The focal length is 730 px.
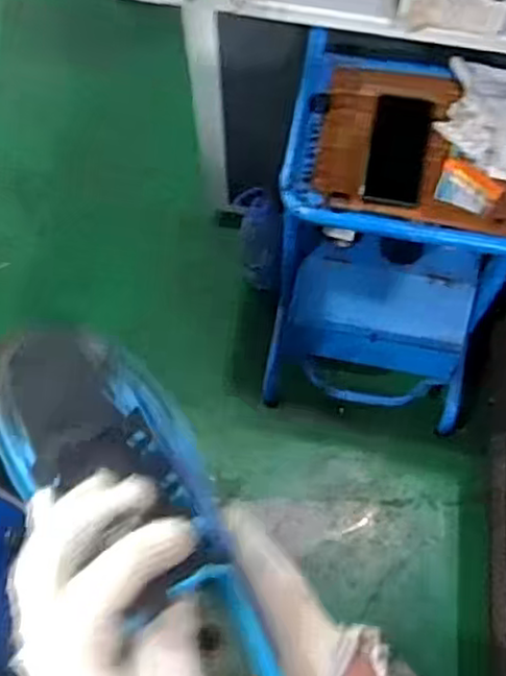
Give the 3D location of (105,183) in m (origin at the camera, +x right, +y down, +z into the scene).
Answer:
(-0.340, -0.352, 1.747)

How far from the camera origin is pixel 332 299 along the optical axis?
136.7 centimetres

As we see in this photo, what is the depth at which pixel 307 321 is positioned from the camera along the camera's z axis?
1.39 m

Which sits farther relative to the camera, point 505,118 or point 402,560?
point 402,560

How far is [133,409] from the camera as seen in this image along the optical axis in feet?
1.36

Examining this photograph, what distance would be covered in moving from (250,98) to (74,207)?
0.55 metres

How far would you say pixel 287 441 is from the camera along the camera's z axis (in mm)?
1437

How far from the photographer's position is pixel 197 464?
1.348ft

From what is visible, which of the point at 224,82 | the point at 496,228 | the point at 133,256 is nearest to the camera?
the point at 496,228

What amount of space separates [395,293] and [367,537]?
0.48 meters

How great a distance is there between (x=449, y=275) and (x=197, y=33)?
57.6 cm

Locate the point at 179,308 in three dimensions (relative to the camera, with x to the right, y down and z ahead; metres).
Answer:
(-0.153, -0.058, 1.555)

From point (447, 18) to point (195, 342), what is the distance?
920 mm

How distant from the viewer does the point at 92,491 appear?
0.34 metres

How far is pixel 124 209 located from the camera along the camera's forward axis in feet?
5.62

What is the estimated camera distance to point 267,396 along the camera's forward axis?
143.1 centimetres

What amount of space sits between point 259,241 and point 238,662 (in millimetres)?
1140

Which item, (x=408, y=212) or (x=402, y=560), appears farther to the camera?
(x=402, y=560)

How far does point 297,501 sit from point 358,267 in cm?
47.1

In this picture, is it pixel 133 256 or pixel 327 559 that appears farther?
pixel 133 256

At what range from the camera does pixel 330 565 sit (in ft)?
4.56

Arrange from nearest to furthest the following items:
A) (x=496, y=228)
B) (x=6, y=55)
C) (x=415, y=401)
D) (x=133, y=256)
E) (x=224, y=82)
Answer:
(x=496, y=228) → (x=224, y=82) → (x=415, y=401) → (x=133, y=256) → (x=6, y=55)

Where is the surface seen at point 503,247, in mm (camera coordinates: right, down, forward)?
(319, -112, 942)
